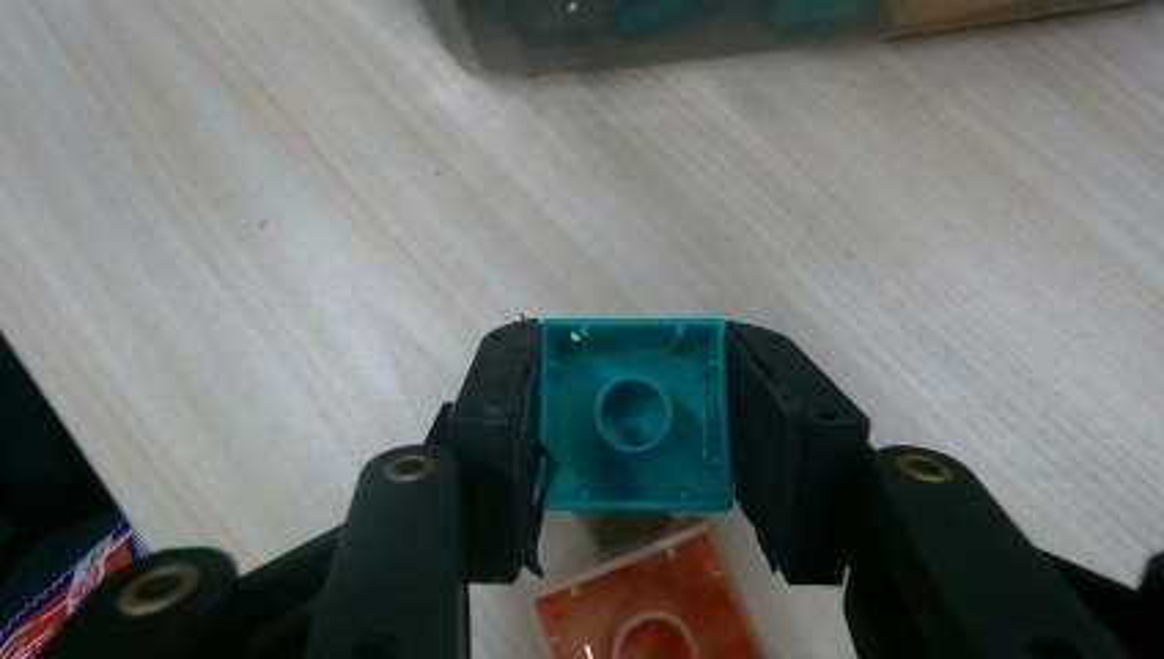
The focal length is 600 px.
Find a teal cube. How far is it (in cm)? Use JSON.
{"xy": [632, 374], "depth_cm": 9.0}
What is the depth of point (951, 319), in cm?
12.3
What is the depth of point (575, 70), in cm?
13.4
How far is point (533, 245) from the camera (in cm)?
13.1
